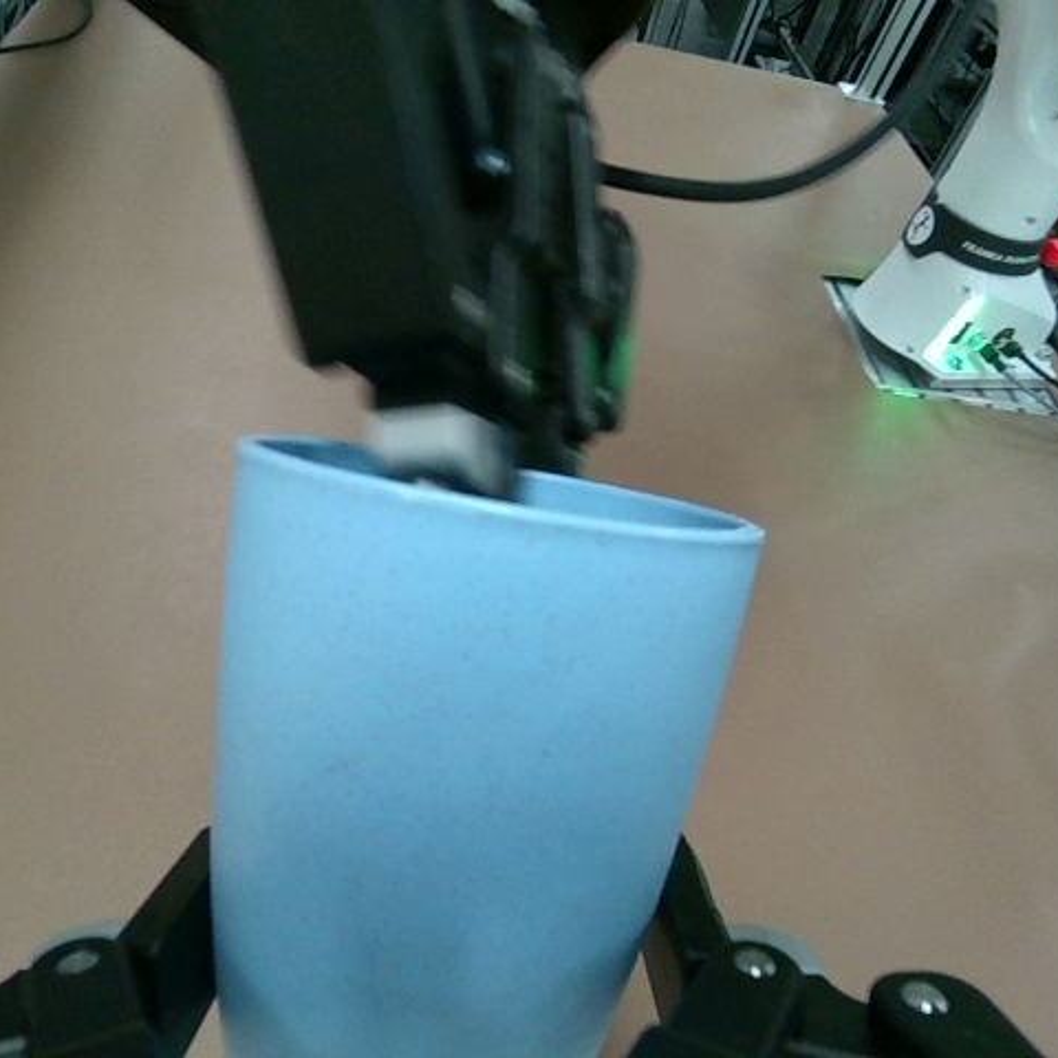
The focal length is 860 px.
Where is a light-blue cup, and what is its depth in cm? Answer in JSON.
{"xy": [472, 688], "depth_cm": 10.5}
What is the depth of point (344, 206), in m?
0.139
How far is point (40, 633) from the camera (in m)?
0.501
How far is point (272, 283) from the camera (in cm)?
74.5
